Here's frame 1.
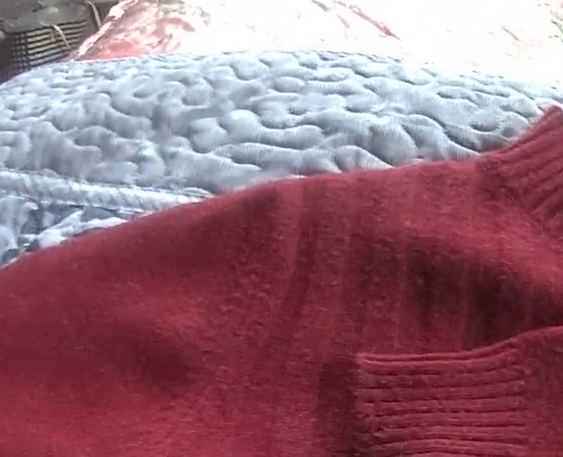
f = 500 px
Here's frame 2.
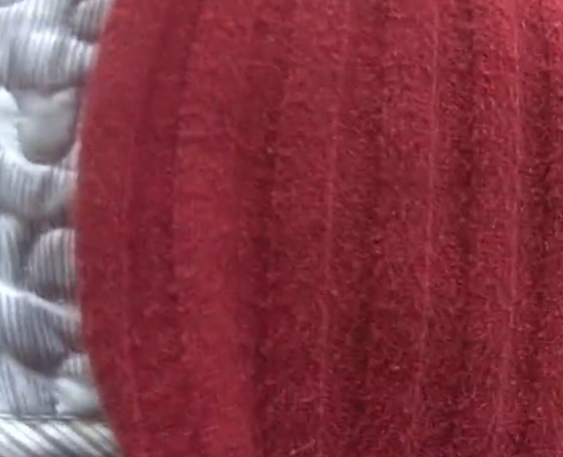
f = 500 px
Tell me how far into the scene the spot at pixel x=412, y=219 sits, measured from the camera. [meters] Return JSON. {"result_m": 0.105}
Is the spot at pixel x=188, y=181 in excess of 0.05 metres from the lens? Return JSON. {"result": true}
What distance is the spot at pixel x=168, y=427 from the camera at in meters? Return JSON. {"result_m": 0.090}
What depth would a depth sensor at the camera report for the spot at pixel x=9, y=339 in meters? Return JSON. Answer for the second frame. {"result_m": 0.106}
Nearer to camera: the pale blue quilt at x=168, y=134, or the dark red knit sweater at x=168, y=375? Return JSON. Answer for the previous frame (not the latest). {"result": "dark red knit sweater"}
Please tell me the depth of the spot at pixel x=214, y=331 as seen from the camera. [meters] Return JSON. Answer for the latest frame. {"result_m": 0.096}
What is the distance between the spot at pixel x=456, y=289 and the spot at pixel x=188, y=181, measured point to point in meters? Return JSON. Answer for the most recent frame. {"result_m": 0.062}
